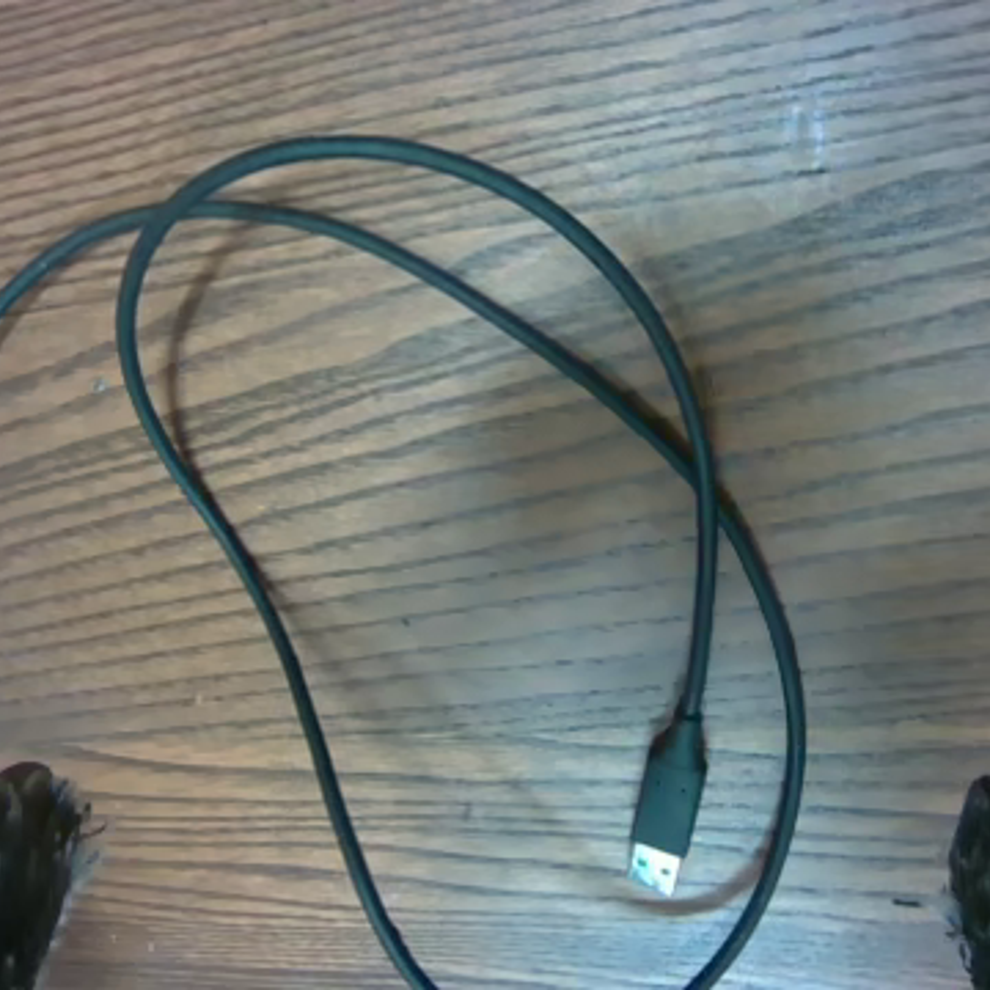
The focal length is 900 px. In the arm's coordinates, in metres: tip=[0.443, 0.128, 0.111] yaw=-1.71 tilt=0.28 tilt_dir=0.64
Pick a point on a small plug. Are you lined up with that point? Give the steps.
Small plug: at (672, 793)
Going straight down, the gripper lands at: (627, 528)
Gap right in the picture ≈ 0.013 m
Gap up in the picture ≈ -0.063 m
Picture right, in the arm's axes = (cos(yaw), sin(yaw)) = (cos(-1.71), sin(-1.71)) = (-0.139, -0.990)
Picture up, in the arm's axes = (-sin(yaw), cos(yaw)) = (0.990, -0.139)
Move = gap right × picture right + gap up × picture up = 0.013 × (-0.139, -0.990) + (-0.063) × (0.990, -0.139) = (-0.064, -0.004) m
New position = tip + move = (0.443, 0.128) + (-0.064, -0.004) = (0.379, 0.124) m
Length of the move = √((-0.064)² + (-0.004)²) = 0.064 m
Lined up (within 0.02 m)? 0.064 ≥ 0.02, so no
